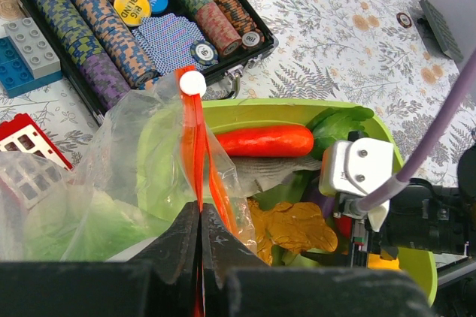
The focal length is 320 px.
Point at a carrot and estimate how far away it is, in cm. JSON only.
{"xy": [279, 140], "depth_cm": 41.4}
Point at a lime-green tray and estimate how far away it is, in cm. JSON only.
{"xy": [230, 114], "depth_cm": 38.8}
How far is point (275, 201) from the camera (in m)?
0.437
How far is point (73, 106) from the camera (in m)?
0.390
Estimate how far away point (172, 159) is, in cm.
16.0
